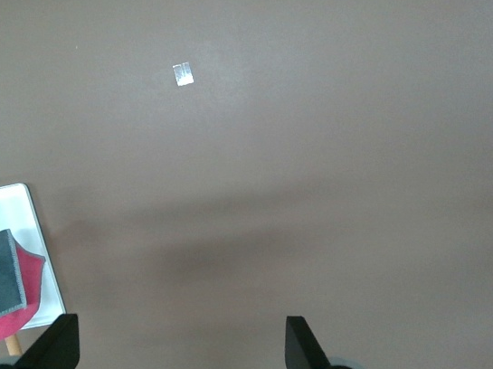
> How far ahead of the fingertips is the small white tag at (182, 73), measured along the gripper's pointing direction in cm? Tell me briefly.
Approximately 36.0cm.
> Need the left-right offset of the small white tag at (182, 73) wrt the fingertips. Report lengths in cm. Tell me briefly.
Close to 2.5cm to the left.
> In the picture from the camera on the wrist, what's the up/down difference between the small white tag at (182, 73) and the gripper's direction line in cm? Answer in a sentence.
Offset is 19.8cm up.
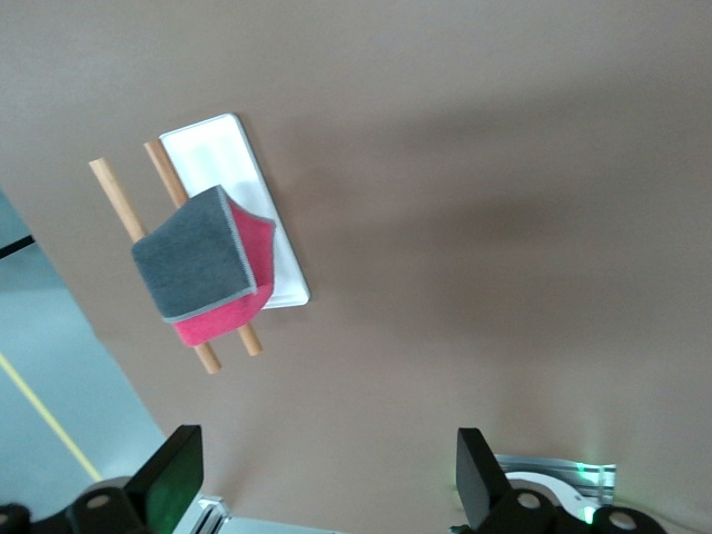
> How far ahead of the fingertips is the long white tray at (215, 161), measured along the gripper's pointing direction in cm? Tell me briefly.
Approximately 32.8cm.
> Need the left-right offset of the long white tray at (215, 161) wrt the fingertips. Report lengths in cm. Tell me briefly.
Close to 15.0cm to the left.
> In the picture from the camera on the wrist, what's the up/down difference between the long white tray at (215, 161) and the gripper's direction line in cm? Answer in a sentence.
Offset is 15.6cm up.
